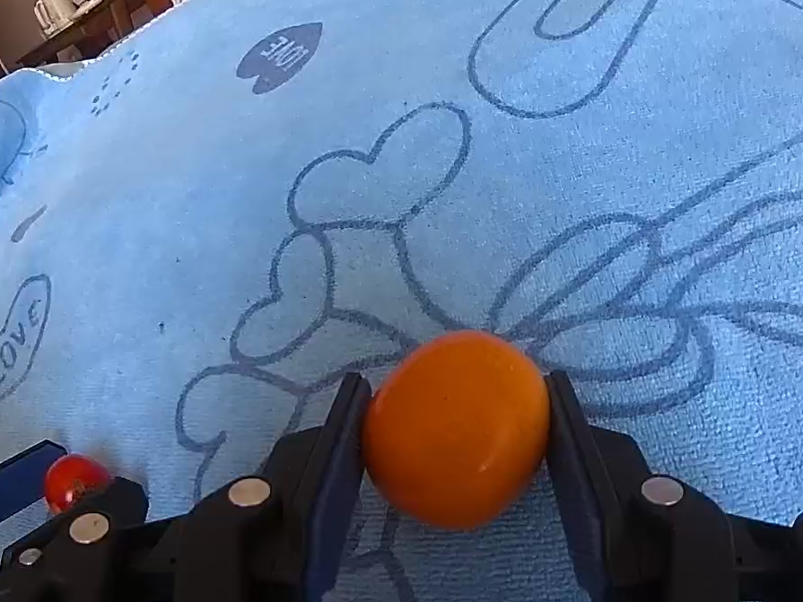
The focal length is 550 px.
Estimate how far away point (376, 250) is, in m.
0.180
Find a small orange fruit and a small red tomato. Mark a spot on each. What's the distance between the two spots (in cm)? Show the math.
Small orange fruit: at (458, 429), depth: about 10.0 cm
Small red tomato: at (74, 477), depth: about 13.1 cm
Difference across the image: about 12.6 cm
Depth difference = 13.1 - 10.0 = 3.1 cm
Total distance = sqrt(difference across the image^2 + depth difference^2) = sqrt(12.6^2 + 3.1^2) = 13.0 cm
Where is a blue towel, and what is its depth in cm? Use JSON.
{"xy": [627, 125], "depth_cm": 18.4}
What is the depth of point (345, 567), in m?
0.115
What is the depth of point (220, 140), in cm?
27.0
